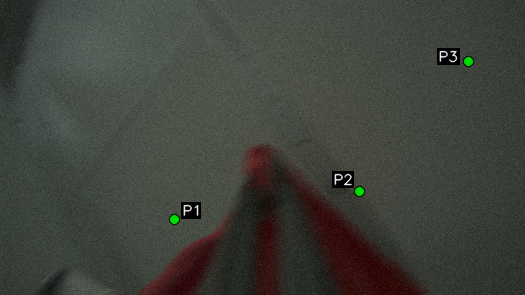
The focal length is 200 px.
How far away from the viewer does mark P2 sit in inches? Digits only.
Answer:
18.8
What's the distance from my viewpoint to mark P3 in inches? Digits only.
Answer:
14.5
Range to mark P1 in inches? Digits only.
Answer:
27.4
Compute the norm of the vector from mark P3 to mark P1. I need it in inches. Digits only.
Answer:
34.4
